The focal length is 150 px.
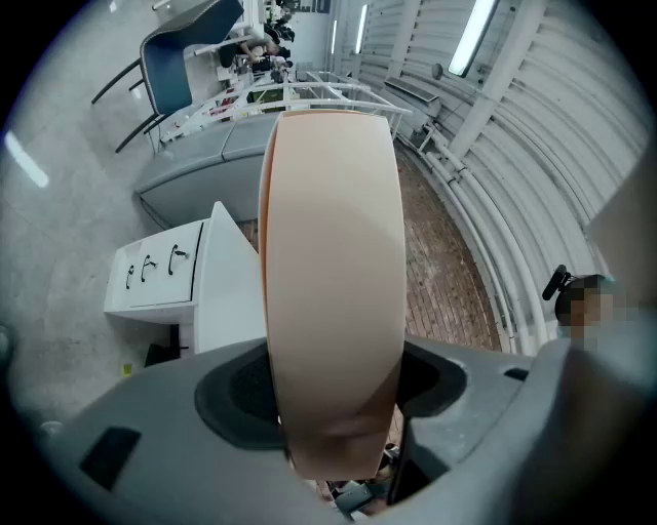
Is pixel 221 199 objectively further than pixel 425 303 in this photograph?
No

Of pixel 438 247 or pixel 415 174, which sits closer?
pixel 438 247

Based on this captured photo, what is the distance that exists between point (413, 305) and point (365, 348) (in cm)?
108.1

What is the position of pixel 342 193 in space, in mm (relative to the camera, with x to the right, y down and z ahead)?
(7, -38, 83)

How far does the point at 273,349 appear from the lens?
8.0 centimetres

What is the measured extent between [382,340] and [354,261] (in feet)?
0.16

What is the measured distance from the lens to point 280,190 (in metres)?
0.08

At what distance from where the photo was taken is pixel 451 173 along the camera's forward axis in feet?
4.04

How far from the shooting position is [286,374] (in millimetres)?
81

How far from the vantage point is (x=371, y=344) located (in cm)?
8.1

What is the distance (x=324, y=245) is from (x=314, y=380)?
0.272ft

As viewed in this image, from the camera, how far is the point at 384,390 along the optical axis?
8.1 centimetres

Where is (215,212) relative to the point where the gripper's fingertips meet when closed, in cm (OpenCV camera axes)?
(-39.7, -21.4, 33.1)

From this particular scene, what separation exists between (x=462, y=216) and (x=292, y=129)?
5.448ft

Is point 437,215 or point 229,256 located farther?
point 437,215

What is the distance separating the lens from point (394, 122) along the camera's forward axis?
1042 millimetres

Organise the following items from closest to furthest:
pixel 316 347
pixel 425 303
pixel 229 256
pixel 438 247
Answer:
1. pixel 316 347
2. pixel 229 256
3. pixel 425 303
4. pixel 438 247

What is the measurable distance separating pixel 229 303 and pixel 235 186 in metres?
0.68

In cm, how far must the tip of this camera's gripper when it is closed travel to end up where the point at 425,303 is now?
113.1

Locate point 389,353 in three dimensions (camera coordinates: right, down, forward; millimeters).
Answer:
(36, 57, 82)

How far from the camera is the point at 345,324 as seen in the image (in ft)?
0.27

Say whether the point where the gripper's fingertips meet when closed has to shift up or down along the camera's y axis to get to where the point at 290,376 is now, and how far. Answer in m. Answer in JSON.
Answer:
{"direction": "down", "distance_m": 0.019}

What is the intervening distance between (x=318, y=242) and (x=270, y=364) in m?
0.08

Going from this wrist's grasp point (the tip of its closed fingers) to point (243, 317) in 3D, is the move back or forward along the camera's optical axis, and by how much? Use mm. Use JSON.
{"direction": "forward", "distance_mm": 444}

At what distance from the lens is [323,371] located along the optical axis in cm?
8.1

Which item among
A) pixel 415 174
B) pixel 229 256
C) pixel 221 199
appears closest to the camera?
pixel 229 256

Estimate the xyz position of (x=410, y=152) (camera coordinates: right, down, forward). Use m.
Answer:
(1.135, -1.536, 1.790)
